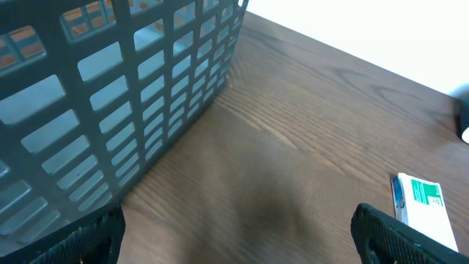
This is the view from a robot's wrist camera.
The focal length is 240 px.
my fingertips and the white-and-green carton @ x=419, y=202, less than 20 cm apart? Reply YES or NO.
NO.
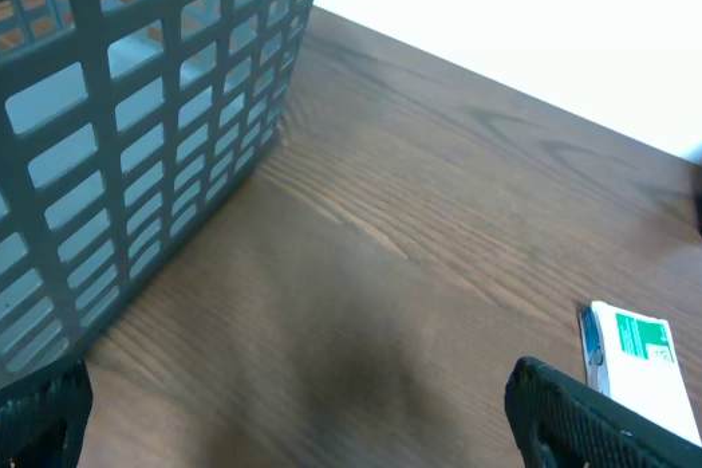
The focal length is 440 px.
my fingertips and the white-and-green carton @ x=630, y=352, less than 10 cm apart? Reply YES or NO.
NO.
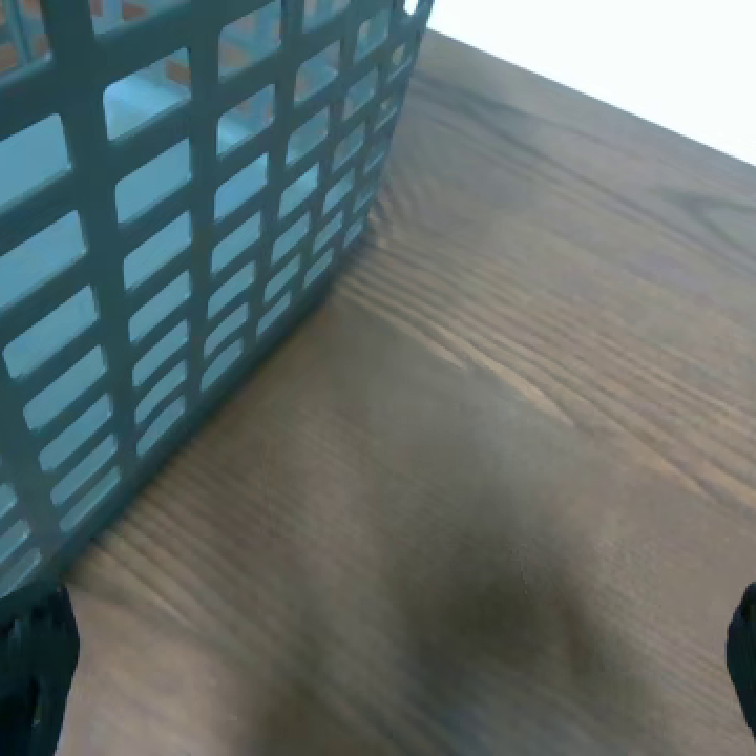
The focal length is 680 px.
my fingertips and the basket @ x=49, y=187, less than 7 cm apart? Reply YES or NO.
NO.
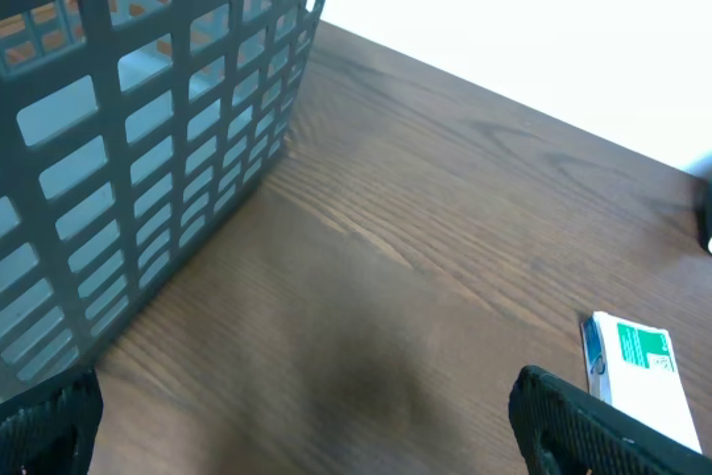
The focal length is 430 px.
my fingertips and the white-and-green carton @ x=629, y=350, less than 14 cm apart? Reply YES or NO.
NO.
